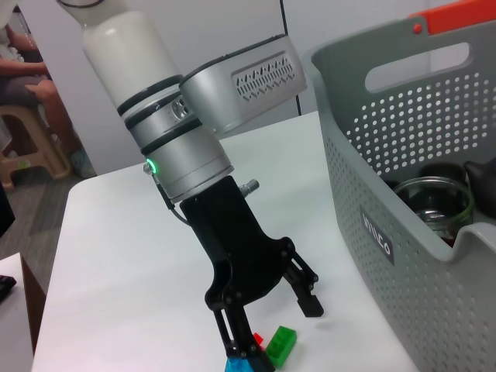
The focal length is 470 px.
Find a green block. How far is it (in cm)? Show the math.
Location: (283, 341)
Opposite edges: (270, 340), (290, 351)
Span in pixels = sqrt((290 - 270)^2 + (351 - 340)^2) = 23 px
Real span ≈ 1.8 cm
Depth = focal length * real span / span in pixels = 470 * 1.8 / 23 = 36.8 cm
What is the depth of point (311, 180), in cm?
60.3
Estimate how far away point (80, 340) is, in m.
0.46
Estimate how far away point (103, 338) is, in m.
0.46
